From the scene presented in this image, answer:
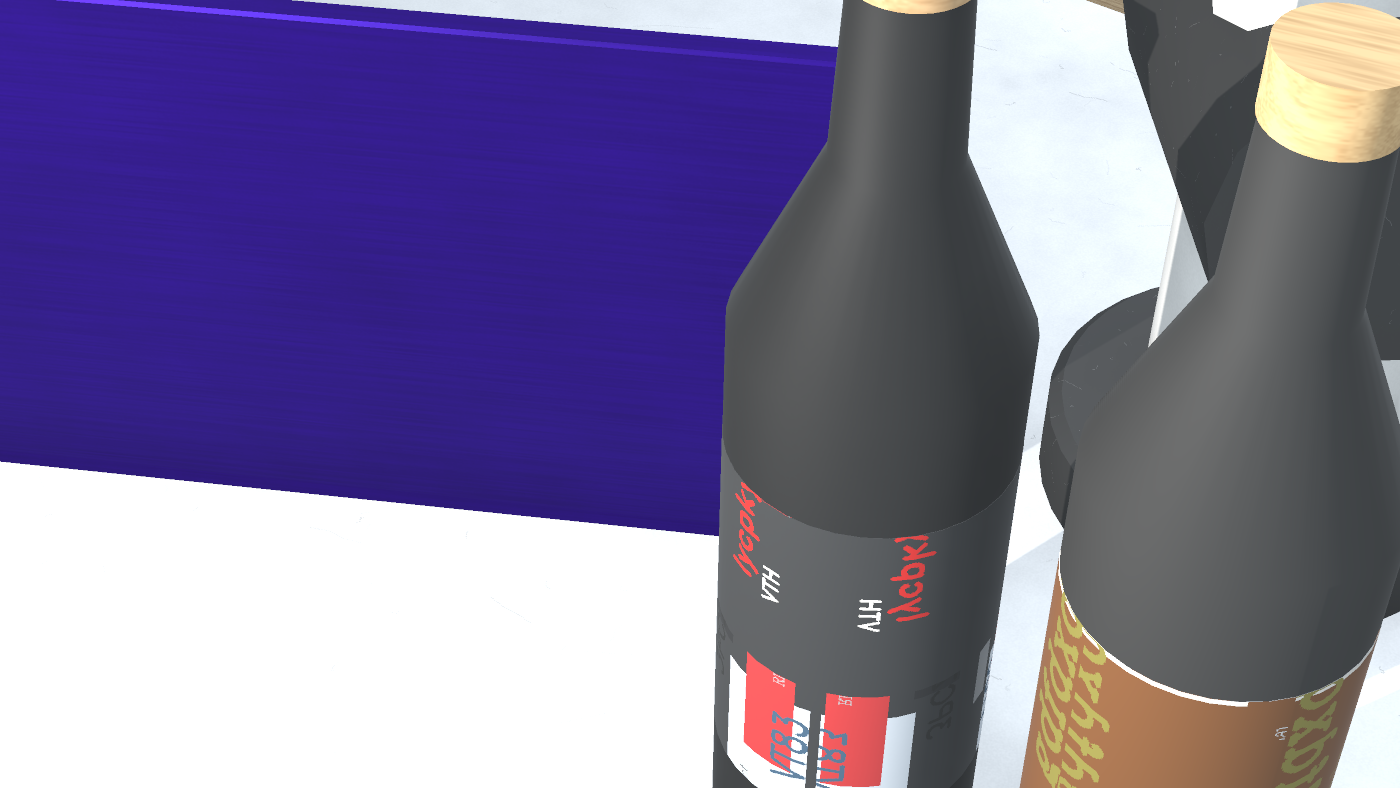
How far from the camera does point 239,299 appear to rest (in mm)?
712

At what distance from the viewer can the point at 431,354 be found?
72.0cm

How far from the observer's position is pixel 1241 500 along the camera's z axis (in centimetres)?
49.9

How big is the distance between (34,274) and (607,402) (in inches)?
7.04

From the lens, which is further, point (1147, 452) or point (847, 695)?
point (847, 695)

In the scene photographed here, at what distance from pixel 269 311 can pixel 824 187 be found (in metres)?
0.24

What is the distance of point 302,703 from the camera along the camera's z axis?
2.357 ft

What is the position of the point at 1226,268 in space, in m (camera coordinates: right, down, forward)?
(0.110, -0.026, 0.489)

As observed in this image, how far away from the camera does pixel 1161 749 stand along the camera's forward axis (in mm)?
546

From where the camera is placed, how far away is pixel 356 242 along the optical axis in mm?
687

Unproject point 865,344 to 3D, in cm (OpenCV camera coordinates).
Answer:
(3.8, -1.1, 53.5)

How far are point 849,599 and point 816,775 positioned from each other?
0.07 meters

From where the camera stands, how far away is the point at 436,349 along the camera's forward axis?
2.356 feet

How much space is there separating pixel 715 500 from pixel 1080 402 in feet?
0.41

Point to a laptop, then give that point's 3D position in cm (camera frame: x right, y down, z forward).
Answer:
(386, 249), at (-9.2, -4.2, 68.7)

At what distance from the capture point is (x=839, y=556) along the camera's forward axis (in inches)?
22.49

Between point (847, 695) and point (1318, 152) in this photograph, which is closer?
point (1318, 152)

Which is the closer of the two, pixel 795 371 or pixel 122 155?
pixel 795 371
